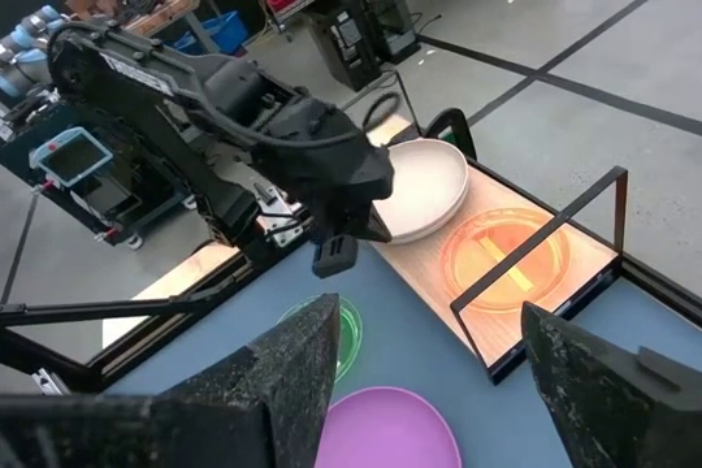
The distance separating the purple plate near (386, 430) from the fingertips is 419 mm.
